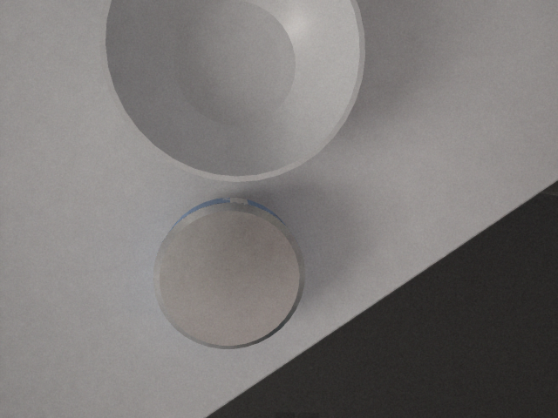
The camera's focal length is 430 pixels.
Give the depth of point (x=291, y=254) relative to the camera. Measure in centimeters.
I'd say 24.2 centimeters.
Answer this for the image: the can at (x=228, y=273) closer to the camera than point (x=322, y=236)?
yes
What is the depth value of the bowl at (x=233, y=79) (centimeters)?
Maybe 25.6 centimeters.
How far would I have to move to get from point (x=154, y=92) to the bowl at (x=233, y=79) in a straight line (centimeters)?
About 4.6 centimeters.
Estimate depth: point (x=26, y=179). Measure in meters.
0.253 meters, roughly.
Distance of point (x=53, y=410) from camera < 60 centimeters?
yes
